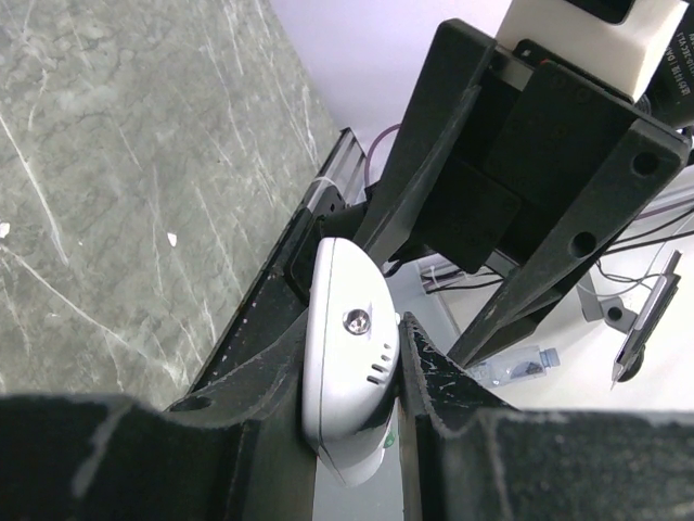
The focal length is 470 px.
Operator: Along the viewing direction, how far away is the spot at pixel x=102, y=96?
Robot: 321 mm
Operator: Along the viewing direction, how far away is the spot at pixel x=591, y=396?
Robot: 801 mm
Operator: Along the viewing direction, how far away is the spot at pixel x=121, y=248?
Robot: 294 mm
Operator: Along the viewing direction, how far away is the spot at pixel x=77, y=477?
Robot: 32 mm
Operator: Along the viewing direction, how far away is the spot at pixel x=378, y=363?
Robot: 93 mm
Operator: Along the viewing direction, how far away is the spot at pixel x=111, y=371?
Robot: 261 mm
